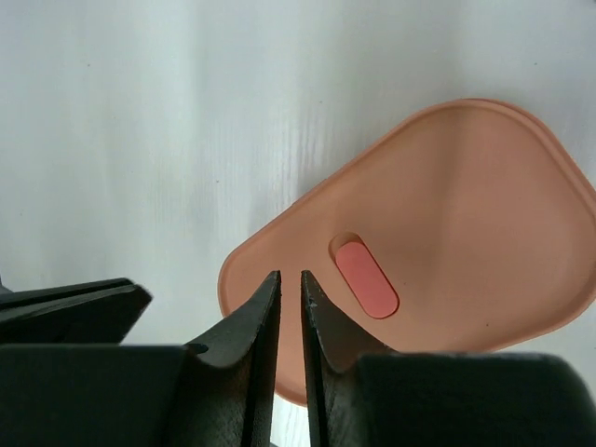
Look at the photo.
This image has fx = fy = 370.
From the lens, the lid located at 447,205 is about 15.1 cm away.
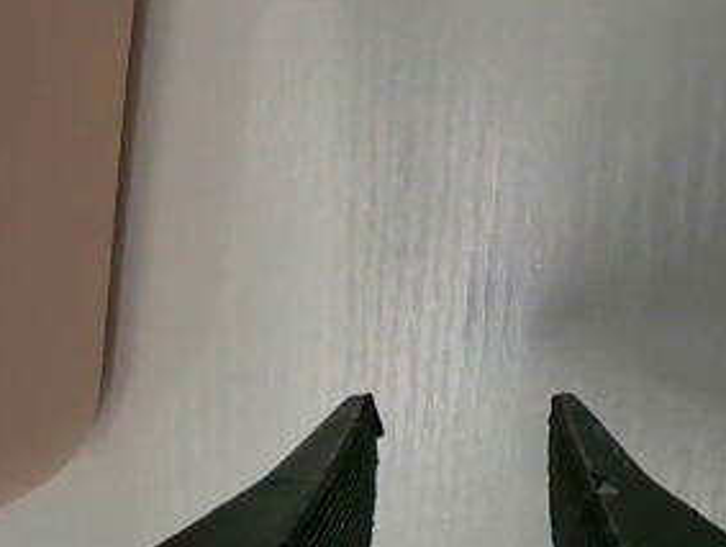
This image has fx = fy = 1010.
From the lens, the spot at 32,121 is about 17.4 cm away.
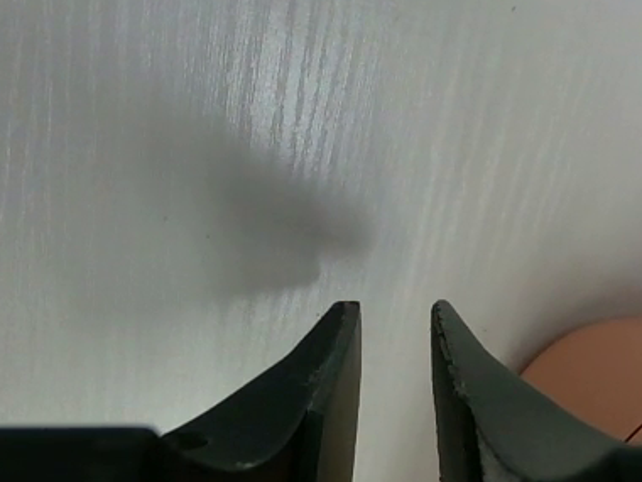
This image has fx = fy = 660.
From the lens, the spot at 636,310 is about 21.6 cm away.
